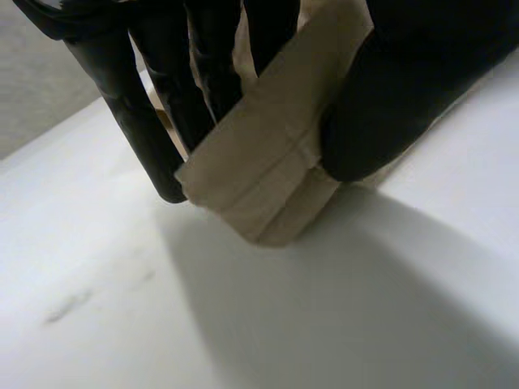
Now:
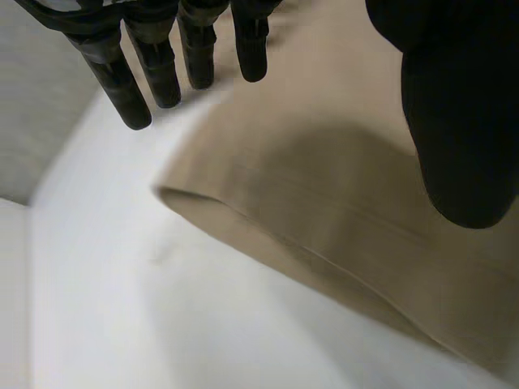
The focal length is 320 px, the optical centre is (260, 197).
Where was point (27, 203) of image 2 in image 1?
out of view
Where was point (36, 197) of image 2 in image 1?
out of view
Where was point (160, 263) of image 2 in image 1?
[46, 325]
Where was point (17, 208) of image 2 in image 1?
out of view
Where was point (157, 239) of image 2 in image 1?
[64, 281]
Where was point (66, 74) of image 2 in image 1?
[61, 70]
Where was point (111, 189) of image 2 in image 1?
[44, 196]
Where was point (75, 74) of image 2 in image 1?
[71, 73]
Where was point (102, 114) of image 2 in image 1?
[82, 119]
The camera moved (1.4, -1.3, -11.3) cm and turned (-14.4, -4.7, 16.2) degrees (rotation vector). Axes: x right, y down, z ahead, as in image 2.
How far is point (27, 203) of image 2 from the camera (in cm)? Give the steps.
Same point in image 1: out of view, so can't triangulate
Estimated depth ≈ 73.3 cm
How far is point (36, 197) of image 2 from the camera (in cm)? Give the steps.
Same point in image 1: out of view, so can't triangulate
Estimated depth ≈ 70.8 cm
